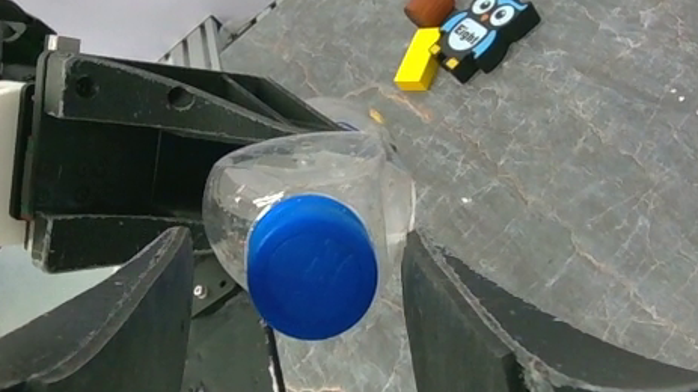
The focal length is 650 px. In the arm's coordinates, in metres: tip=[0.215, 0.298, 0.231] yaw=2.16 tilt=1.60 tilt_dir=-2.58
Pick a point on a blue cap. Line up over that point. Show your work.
Blue cap: at (309, 260)
Where the gripper would land: (297, 238)
Gap right in the image ≈ 0.003 m
Gap up in the image ≈ -0.006 m
Image right, in the arm's axes = (cos(yaw), sin(yaw)) = (cos(2.16), sin(2.16)) = (-0.556, 0.831)
Image up, in the arm's axes = (-sin(yaw), cos(yaw)) = (-0.831, -0.556)
Move = gap right * image right + gap up * image up = 0.003 * (-0.556, 0.831) + (-0.006) * (-0.831, -0.556) = (0.003, 0.006) m
New position = tip + move = (0.215, 0.298) + (0.003, 0.006) = (0.218, 0.304) m
Length of the move = sqrt(0.003^2 + 0.006^2) = 0.007 m
Already lined up (within 0.02 m)? 0.007 < 0.02, so yes
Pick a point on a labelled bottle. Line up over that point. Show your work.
Labelled bottle: at (296, 207)
Where the gripper would land: (297, 238)
Gap right in the image ≈ 0.003 m
Gap up in the image ≈ 0.005 m
Image right, in the arm's axes = (cos(yaw), sin(yaw)) = (cos(2.16), sin(2.16)) = (-0.556, 0.831)
Image up, in the arm's axes = (-sin(yaw), cos(yaw)) = (-0.831, -0.556)
Move = gap right * image right + gap up * image up = 0.003 * (-0.556, 0.831) + 0.005 * (-0.831, -0.556) = (-0.006, 0.000) m
New position = tip + move = (0.215, 0.298) + (-0.006, 0.000) = (0.209, 0.298) m
Length of the move = sqrt((-0.006)^2 + 0.000^2) = 0.006 m
Already lined up (within 0.02 m)? 0.006 < 0.02, so yes
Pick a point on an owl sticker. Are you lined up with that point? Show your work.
Owl sticker: at (496, 20)
Where the gripper would land: (297, 238)
Gap right in the image ≈ 0.022 m
Gap up in the image ≈ 0.286 m
Image right, in the arm's axes = (cos(yaw), sin(yaw)) = (cos(2.16), sin(2.16)) = (-0.556, 0.831)
Image up, in the arm's axes = (-sin(yaw), cos(yaw)) = (-0.831, -0.556)
Move = gap right * image right + gap up * image up = 0.022 * (-0.556, 0.831) + 0.286 * (-0.831, -0.556) = (-0.250, -0.141) m
New position = tip + move = (0.215, 0.298) + (-0.250, -0.141) = (-0.035, 0.157) m
Length of the move = sqrt((-0.250)^2 + (-0.141)^2) = 0.287 m
Lined up (within 0.02 m)? 0.287 >= 0.02, so no
